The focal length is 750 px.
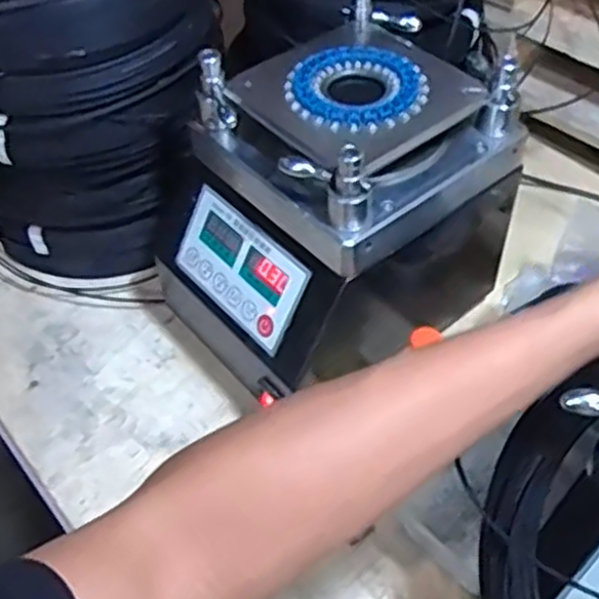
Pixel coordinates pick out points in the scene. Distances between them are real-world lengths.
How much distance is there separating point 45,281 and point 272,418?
60.3 centimetres

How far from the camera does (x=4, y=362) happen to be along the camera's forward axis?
2.639 ft

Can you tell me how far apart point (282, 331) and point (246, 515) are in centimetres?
31.1

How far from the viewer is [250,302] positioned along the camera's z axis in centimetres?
66.3

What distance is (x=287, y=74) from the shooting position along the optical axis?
0.63 metres

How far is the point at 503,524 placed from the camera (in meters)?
0.46

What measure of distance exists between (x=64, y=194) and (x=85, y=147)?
0.07m

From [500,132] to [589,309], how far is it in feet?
1.06

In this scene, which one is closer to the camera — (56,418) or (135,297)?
(56,418)

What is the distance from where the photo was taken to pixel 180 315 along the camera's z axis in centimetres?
82.0

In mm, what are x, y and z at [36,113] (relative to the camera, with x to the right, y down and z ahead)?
(-242, -172, 689)

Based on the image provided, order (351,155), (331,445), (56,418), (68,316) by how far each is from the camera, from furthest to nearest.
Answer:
(68,316)
(56,418)
(351,155)
(331,445)

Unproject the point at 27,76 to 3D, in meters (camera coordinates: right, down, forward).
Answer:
(-0.240, -0.197, 0.659)

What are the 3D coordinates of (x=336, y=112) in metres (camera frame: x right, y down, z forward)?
(0.030, -0.151, 0.597)

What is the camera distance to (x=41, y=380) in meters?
0.79

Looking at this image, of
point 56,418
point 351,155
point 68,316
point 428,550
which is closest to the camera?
point 351,155

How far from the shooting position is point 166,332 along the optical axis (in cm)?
81.6

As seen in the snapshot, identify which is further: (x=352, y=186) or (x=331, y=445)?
(x=352, y=186)

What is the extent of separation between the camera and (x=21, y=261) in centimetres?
86.1

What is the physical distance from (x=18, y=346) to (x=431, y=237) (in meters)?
0.46

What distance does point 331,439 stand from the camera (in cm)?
34.4

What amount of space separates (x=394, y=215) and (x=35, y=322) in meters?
0.45
